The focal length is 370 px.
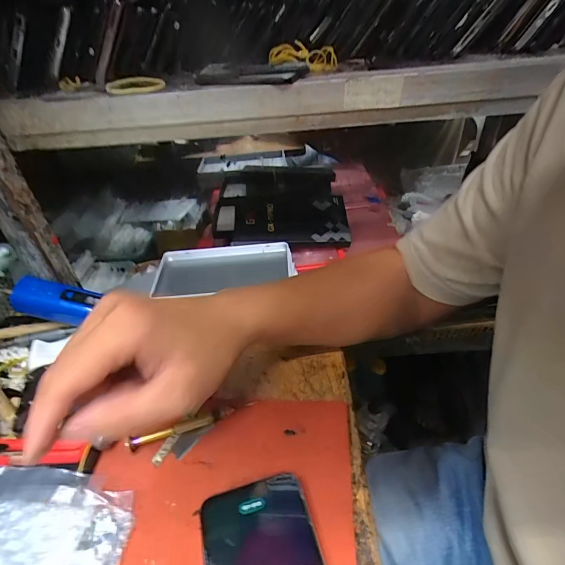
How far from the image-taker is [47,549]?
0.233m

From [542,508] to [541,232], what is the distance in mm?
206

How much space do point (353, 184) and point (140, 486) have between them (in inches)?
22.79

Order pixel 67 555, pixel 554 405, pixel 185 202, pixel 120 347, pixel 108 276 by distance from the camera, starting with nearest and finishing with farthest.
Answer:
pixel 120 347 → pixel 67 555 → pixel 554 405 → pixel 108 276 → pixel 185 202

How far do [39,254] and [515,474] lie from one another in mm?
469

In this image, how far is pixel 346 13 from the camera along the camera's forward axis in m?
0.327

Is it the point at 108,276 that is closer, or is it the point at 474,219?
the point at 474,219

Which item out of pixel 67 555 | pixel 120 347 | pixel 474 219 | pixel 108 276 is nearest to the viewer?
pixel 120 347

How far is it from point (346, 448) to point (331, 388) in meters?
0.057

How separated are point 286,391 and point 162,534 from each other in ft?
0.465

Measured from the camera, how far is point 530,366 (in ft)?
0.900

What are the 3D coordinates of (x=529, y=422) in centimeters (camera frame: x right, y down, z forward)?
(18.9, 10.7, 28.3)

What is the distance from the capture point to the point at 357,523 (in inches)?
10.01

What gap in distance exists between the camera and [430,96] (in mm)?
310

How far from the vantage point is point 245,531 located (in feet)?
0.800

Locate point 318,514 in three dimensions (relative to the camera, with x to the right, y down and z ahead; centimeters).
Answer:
(2.5, 16.1, 25.7)

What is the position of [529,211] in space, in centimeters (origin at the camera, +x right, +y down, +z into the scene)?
(17.4, -5.0, 26.0)

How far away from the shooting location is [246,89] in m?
0.304

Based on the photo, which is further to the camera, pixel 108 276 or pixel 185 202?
pixel 185 202

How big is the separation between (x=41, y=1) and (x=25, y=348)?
32.6 cm

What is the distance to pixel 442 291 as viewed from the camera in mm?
351

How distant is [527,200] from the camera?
0.261 m

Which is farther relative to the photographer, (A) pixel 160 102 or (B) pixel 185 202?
(B) pixel 185 202
